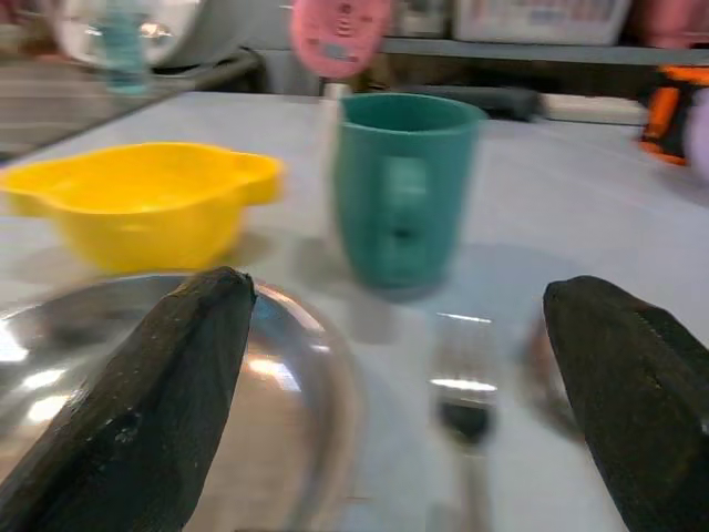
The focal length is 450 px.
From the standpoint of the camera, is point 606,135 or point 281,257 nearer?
point 281,257

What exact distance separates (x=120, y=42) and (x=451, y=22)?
0.459m

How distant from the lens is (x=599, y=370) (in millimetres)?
77

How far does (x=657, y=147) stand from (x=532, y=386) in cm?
40.3

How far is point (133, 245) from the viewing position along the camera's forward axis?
20.6 cm

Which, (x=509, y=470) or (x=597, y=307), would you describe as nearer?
(x=597, y=307)

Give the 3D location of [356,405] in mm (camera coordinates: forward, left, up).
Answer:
(157, -1, -51)

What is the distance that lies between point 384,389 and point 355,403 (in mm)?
29

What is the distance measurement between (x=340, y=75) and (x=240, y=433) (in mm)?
544

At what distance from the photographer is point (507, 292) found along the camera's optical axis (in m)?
0.254

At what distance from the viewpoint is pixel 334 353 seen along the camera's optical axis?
17.1 centimetres

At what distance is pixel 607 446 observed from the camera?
7.5 cm

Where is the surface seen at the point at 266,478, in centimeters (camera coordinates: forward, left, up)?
(14.9, 2.9, -7.3)

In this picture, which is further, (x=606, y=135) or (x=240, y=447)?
(x=606, y=135)

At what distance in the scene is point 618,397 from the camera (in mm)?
72

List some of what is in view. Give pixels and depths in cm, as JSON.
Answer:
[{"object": "fork", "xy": [465, 402], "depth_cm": 18.0}]

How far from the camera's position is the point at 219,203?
0.728 feet

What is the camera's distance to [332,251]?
0.924 feet
